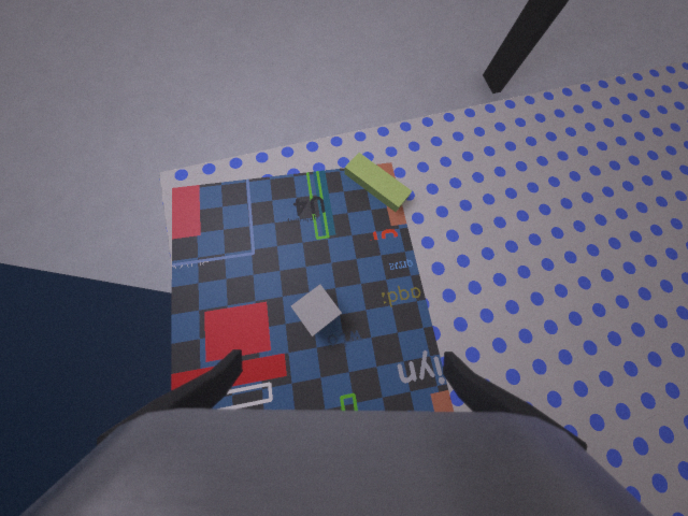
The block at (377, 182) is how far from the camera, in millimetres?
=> Approximately 311 millimetres.
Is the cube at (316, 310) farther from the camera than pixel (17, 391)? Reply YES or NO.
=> NO.
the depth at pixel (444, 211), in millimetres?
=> 324 millimetres, roughly.
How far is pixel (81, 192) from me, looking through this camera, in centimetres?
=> Depth: 104.6 centimetres.
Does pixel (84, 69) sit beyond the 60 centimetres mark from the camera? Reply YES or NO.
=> YES.
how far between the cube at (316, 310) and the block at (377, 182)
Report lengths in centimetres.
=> My estimate is 18.0 centimetres.
